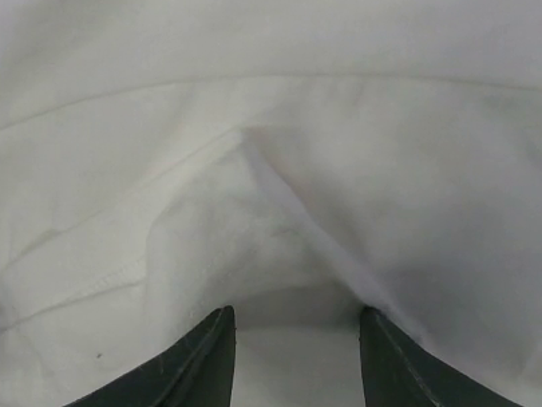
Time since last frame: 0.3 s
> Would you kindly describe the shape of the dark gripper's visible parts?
Tapered, like wedges
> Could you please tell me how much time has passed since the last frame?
0.3 s
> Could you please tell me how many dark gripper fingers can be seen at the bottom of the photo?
Two dark gripper fingers can be seen.
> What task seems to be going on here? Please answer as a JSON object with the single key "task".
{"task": "handling a piece of white fabric"}
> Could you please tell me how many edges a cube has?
A cube has twelve edges.
> Give an estimate of the distance between the spot seen at (265, 210) and point (230, 97).
1.3 inches
